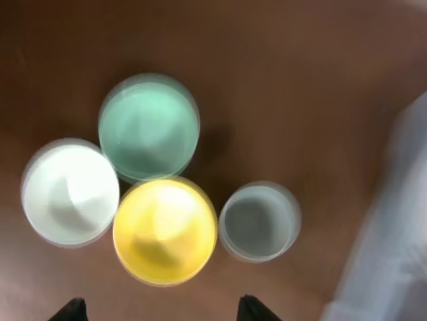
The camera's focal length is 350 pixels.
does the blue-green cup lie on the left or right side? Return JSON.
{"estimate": "left"}
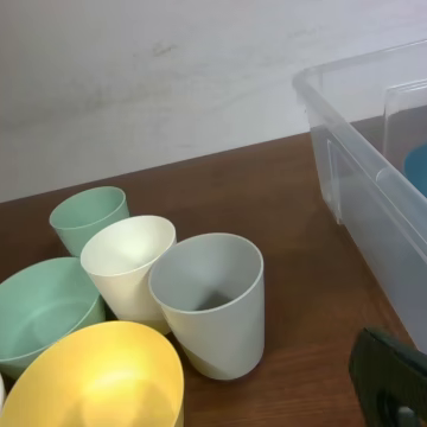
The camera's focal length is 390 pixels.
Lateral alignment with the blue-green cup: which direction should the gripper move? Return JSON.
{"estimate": "left"}
